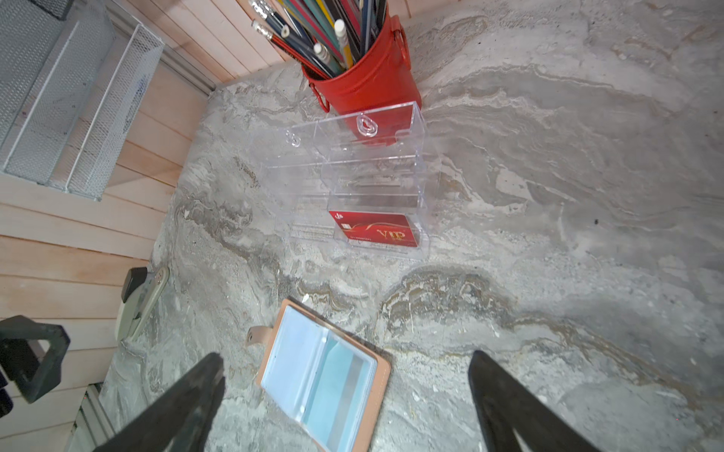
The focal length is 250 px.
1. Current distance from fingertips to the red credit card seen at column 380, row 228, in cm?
Roughly 17.4 cm.
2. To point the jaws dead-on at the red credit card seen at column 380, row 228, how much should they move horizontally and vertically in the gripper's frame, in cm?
Right 3.9 cm; down 3.4 cm.
